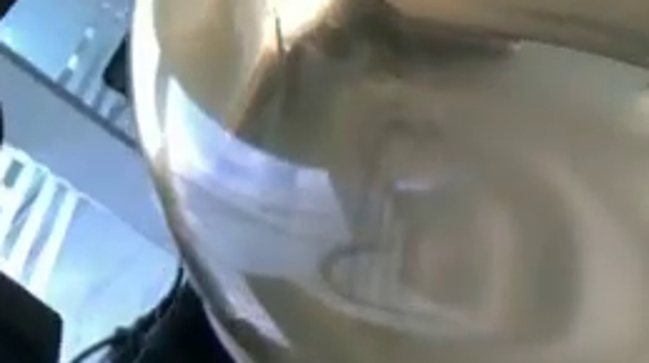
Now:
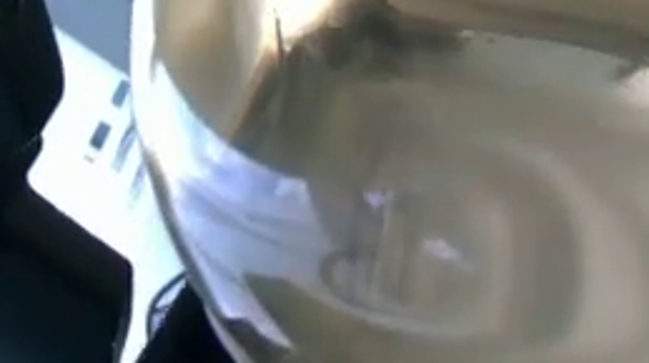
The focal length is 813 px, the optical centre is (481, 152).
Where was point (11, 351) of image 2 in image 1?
out of view
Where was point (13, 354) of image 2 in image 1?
out of view
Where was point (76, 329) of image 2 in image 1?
out of view
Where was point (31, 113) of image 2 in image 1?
out of view
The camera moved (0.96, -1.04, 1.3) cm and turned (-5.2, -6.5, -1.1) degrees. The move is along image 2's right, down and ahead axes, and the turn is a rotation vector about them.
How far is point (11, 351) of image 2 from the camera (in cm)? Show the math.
In image 1: out of view, so can't triangulate
Estimated depth ≈ 24.1 cm
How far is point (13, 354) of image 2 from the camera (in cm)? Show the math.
In image 1: out of view, so can't triangulate
Estimated depth ≈ 24.2 cm
